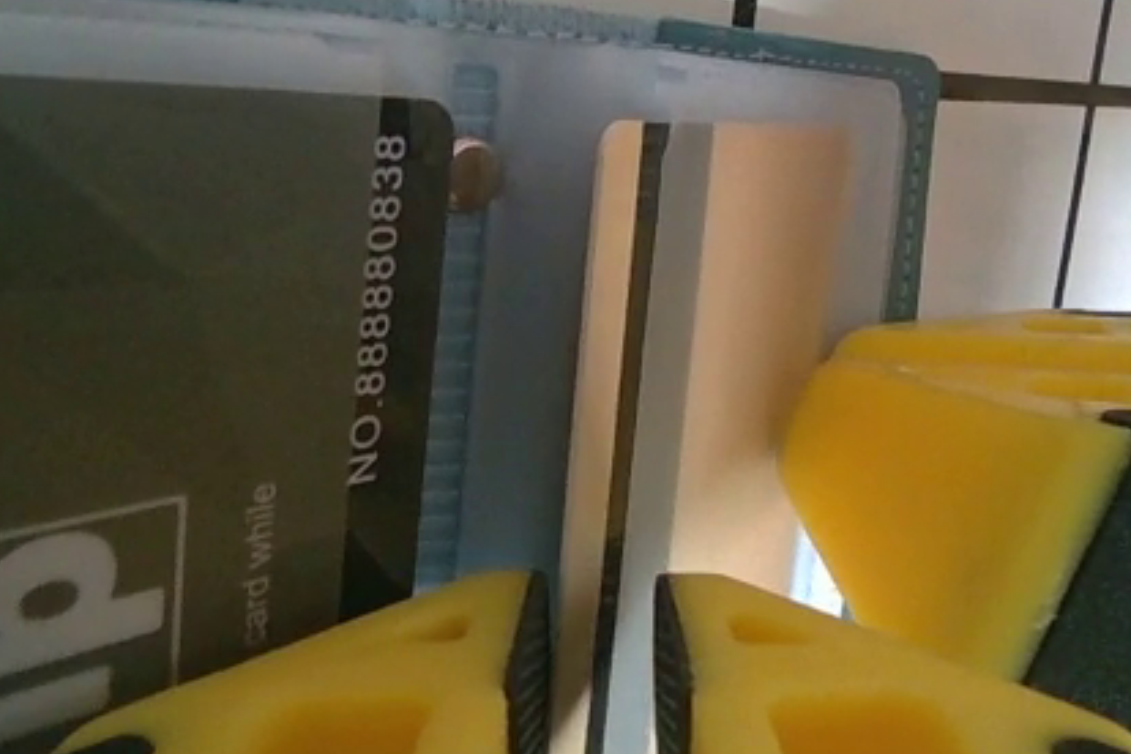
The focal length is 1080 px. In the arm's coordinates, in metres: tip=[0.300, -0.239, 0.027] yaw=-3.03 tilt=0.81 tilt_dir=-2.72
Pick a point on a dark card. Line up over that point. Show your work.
Dark card: pixel (50, 389)
Spot straight below the gripper: (558, 594)
Gap right in the picture ≈ -0.040 m
Gap up in the picture ≈ 0.030 m
Picture right, in the arm's axes = (cos(yaw), sin(yaw)) = (cos(-3.03), sin(-3.03)) = (-0.994, -0.111)
Picture up, in the arm's axes = (-sin(yaw), cos(yaw)) = (0.111, -0.994)
Move = gap right * picture right + gap up * picture up = -0.040 * (-0.994, -0.111) + 0.030 * (0.111, -0.994) = (0.043, -0.025) m
Goal = tip + move = (0.300, -0.239) + (0.043, -0.025) = (0.343, -0.264) m
Distance to move = sqrt(0.043^2 + (-0.025)^2) = 0.050 m
Lined up before moving (within 0.02 m)? 0.050 >= 0.02, so no
